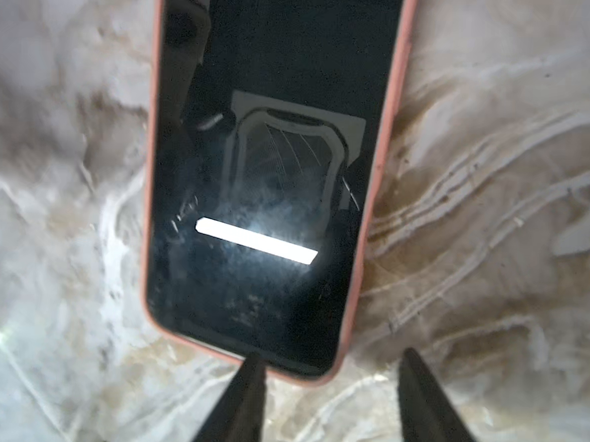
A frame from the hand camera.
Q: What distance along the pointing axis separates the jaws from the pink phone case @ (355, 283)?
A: 1.6cm
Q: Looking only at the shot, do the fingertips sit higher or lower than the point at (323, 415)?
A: higher
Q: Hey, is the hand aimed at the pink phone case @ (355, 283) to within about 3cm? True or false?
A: true
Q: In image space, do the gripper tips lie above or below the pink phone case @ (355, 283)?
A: below
